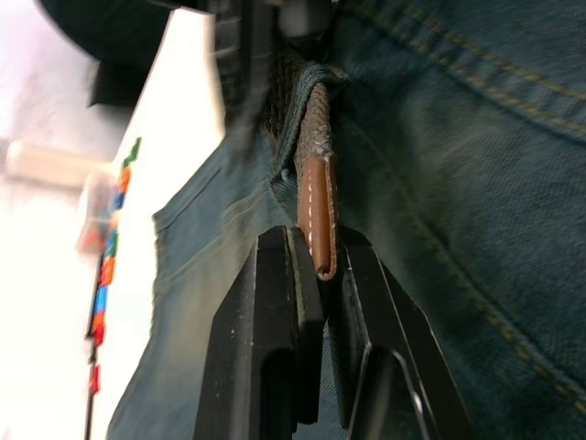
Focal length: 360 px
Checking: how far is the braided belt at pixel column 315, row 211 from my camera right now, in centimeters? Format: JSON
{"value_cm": 8.0}

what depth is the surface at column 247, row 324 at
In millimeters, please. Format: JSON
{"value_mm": 61}

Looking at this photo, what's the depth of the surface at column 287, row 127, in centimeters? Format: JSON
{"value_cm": 13.6}

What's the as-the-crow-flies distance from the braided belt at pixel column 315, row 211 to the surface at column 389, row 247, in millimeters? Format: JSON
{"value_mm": 60}

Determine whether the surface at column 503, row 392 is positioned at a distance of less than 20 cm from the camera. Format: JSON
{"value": true}

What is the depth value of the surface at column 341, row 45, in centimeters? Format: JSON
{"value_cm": 17.0}

